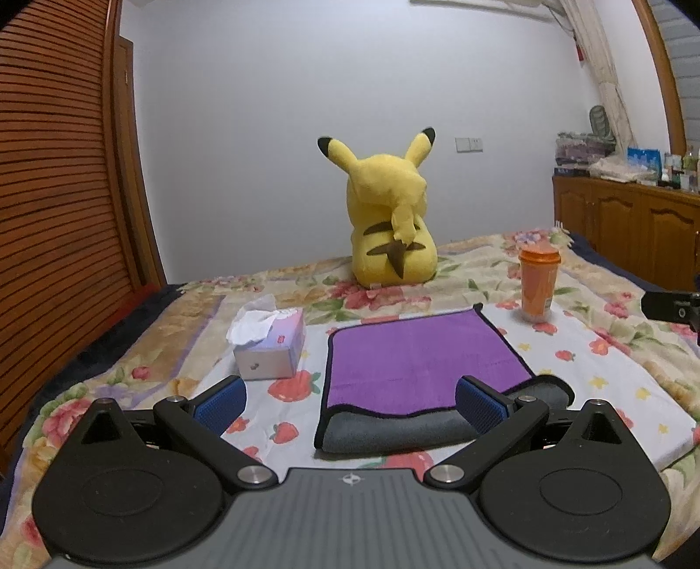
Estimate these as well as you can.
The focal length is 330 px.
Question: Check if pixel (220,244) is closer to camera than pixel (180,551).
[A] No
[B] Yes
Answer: A

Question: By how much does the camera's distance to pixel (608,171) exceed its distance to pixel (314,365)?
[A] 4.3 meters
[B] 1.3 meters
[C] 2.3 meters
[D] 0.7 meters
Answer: D

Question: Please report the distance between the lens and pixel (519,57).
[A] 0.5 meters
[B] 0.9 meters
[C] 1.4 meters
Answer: C

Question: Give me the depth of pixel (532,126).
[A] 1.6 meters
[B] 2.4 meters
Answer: A

